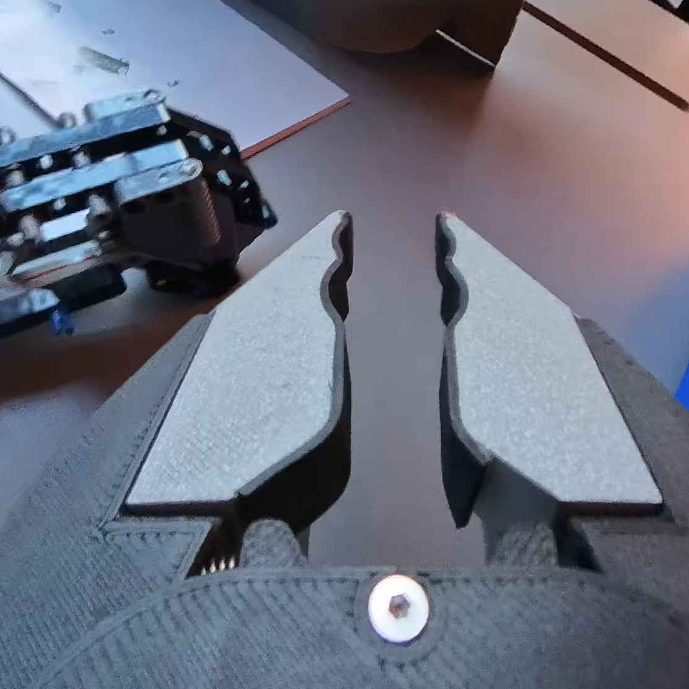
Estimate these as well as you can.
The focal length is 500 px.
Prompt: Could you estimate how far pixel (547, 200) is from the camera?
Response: Approximately 25 centimeters.

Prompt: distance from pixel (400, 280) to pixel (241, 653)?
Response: Best guess: 17 centimeters.

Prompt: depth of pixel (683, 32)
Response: About 40 centimeters from the camera.

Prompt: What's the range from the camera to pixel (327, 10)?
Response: 26 centimeters from the camera.

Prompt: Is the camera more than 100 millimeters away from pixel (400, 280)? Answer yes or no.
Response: yes

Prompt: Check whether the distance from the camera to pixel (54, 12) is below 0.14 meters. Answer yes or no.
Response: no

